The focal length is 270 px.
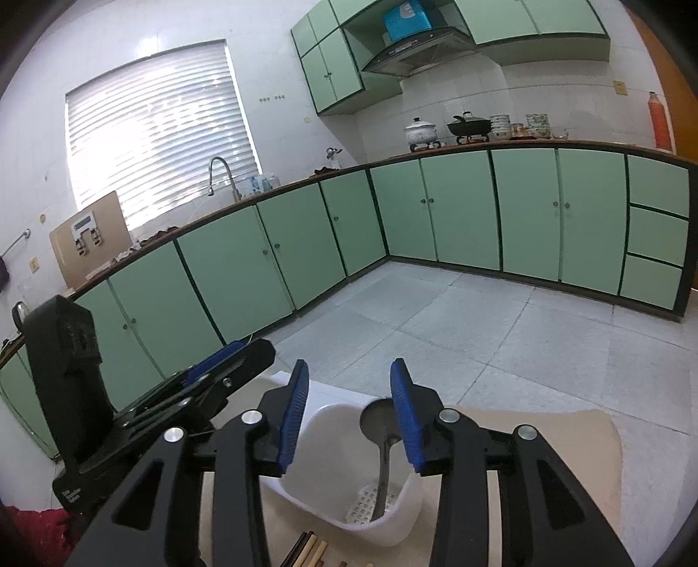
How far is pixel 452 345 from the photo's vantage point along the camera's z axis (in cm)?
106.7

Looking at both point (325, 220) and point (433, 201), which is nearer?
point (433, 201)

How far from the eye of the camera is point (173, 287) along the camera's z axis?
1.189 m

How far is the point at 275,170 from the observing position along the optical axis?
189.9cm

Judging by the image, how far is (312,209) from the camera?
5.215ft

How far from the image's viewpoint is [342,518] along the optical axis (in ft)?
0.572

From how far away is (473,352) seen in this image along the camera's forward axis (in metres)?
0.985

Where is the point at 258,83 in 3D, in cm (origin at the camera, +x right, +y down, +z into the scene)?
(-74.1, -176.4, 159.0)

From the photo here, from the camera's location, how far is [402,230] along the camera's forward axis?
186.1 cm

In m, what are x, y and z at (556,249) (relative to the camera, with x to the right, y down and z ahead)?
(1.050, -0.238, 1.040)

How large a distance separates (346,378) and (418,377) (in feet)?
0.970

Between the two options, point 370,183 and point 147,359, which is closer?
point 147,359

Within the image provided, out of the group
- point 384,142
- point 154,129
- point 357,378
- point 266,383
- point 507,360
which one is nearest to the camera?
point 266,383

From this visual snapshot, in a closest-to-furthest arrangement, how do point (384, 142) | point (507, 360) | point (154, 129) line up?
point (507, 360) → point (154, 129) → point (384, 142)

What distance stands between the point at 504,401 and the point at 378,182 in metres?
1.611

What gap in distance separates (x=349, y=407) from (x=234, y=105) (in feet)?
7.477

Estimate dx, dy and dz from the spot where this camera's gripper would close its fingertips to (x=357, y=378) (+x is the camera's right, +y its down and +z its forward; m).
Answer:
(0.035, 0.297, 0.931)

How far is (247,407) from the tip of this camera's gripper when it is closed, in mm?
119

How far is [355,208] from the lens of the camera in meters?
1.810

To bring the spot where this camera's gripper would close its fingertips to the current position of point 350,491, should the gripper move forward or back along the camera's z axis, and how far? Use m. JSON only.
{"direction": "forward", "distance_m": 0.054}

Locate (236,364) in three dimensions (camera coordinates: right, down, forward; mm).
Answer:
(-61, 37, 132)

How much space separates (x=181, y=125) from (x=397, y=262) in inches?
78.43

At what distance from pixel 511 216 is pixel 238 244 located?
1.470m

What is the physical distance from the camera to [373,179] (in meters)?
1.808

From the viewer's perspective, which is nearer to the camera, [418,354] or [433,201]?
[418,354]

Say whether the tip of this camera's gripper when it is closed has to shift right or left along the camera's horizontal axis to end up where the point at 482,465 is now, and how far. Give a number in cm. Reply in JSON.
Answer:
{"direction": "right", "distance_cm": 3.2}

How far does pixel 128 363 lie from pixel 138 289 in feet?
1.401
